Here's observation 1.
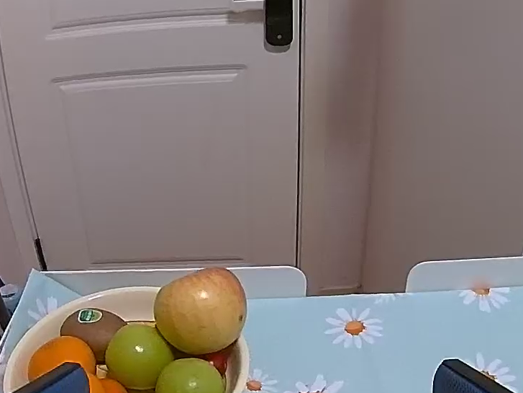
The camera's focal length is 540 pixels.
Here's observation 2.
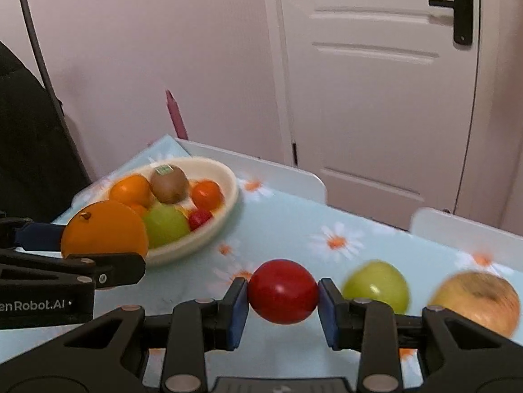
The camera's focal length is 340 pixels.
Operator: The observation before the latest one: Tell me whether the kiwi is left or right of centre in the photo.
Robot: left
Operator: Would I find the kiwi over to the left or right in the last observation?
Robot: left
